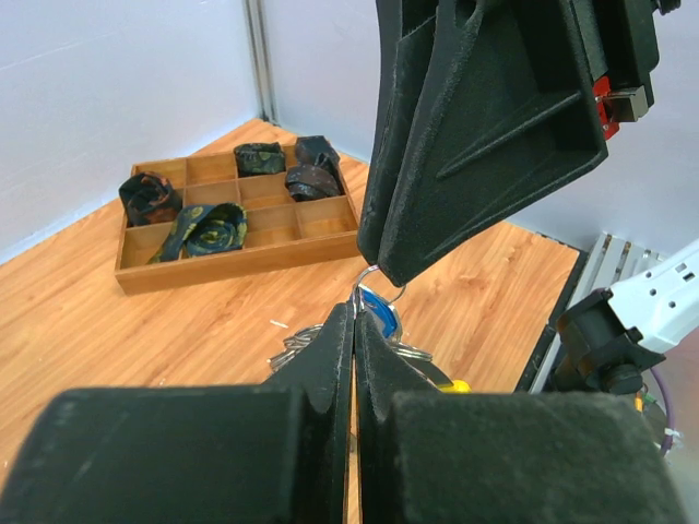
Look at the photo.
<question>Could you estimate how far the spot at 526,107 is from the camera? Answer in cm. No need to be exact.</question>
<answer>13</answer>
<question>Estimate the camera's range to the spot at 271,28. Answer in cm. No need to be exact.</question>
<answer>83</answer>
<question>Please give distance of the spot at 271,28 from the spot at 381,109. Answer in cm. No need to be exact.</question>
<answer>81</answer>
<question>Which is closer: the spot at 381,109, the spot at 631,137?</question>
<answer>spot at 381,109</answer>
